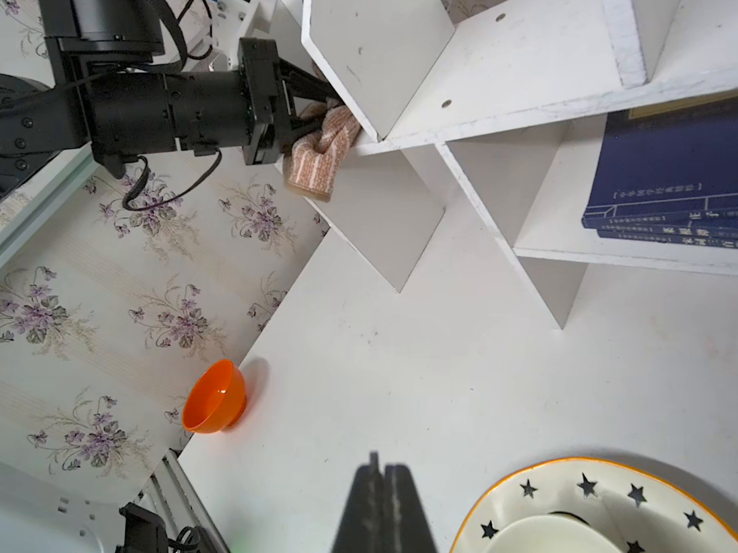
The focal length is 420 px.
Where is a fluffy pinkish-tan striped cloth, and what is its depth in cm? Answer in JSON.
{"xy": [319, 151], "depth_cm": 35.7}
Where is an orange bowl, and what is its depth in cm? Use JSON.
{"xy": [220, 382], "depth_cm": 69.3}
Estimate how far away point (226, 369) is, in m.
0.681
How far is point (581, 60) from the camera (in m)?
0.230
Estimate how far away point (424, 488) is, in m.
0.405
